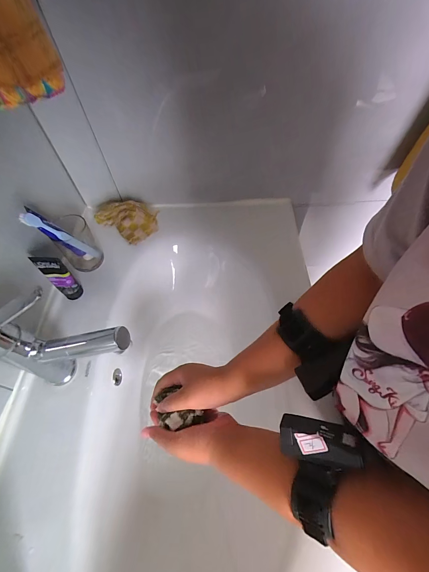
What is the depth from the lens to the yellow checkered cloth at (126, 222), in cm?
61.4
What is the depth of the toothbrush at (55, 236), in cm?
49.1
